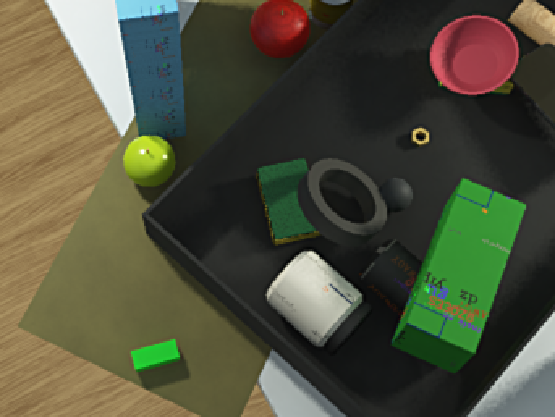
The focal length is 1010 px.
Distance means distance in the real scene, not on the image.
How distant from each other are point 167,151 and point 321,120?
0.651 ft

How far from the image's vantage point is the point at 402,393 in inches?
44.66

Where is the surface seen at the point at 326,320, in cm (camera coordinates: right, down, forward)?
(5.2, 12.0, 108.2)

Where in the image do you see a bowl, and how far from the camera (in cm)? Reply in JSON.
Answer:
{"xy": [474, 55], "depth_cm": 122.5}

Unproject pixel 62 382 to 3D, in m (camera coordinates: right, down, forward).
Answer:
(-0.425, 0.344, 1.983)

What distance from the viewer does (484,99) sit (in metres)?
1.255

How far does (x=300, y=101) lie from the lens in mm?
1239

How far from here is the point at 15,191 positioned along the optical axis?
2.100 m

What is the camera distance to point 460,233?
1065 millimetres

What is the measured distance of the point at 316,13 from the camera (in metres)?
1.253

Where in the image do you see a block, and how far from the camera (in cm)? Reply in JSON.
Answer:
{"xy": [156, 356], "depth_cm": 111.1}

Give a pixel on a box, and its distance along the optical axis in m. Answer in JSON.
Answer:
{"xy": [460, 277], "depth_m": 1.044}

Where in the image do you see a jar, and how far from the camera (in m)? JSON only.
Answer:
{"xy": [317, 301], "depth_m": 1.084}

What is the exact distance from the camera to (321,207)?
1.109m

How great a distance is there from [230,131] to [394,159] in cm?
21.1

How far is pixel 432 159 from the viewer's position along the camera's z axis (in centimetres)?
122.6
